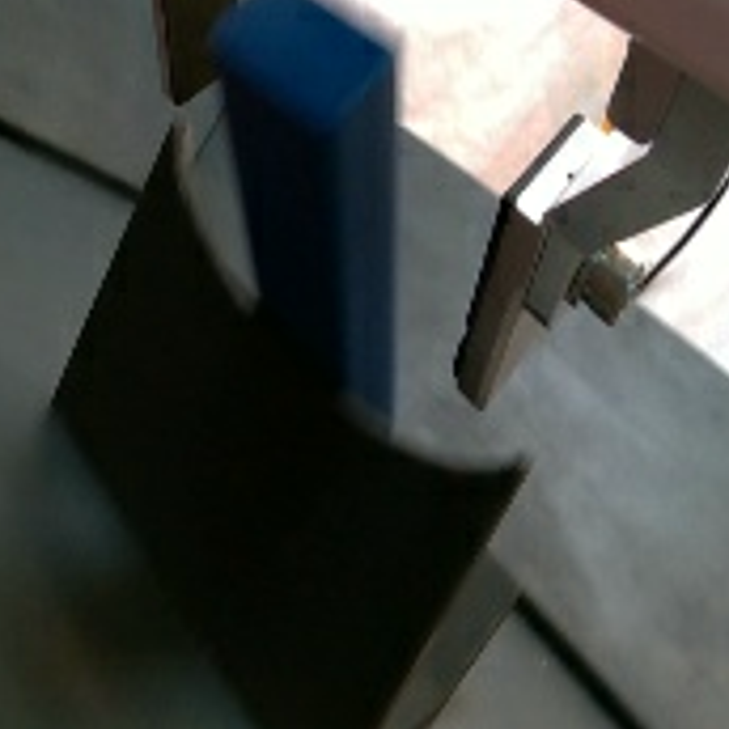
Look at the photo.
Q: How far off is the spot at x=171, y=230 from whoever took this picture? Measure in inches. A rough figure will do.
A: 7
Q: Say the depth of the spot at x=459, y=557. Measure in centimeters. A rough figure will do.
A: 14
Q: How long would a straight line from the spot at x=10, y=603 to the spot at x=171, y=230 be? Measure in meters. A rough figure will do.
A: 0.08
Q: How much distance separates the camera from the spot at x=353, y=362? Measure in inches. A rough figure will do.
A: 6
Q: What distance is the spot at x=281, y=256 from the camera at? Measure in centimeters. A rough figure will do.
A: 14
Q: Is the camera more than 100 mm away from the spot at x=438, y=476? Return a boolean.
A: True
